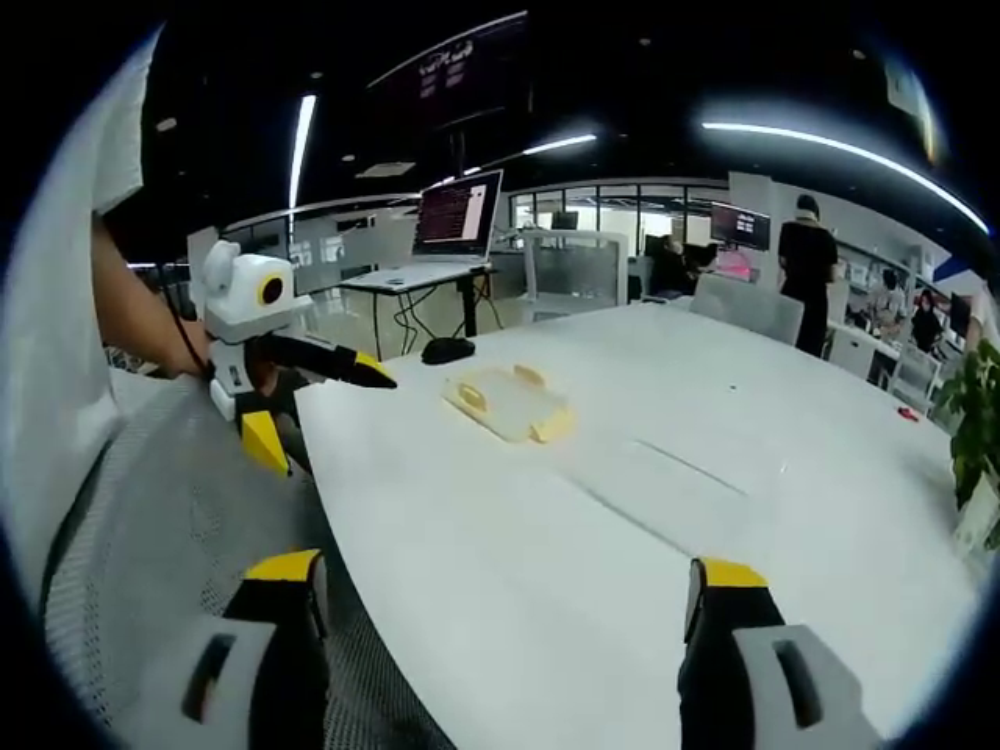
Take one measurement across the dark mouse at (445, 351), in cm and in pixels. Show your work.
Actual size ≈ 9.6 cm
Edge pixels: (422, 351), (474, 351)
Apparent size = 474 - 422 = 52 px
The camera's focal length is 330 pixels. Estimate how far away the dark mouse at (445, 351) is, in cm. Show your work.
Distance from the camera = focal length · actual size / apparent size = 330 · 9.6 / 52 = 60.9 cm
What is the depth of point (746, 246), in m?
2.078
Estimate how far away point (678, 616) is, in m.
0.163
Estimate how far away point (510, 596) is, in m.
0.195
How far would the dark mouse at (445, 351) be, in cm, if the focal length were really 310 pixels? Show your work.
Distance from the camera = focal length · actual size / apparent size = 310 · 9.6 / 52 = 57.2 cm
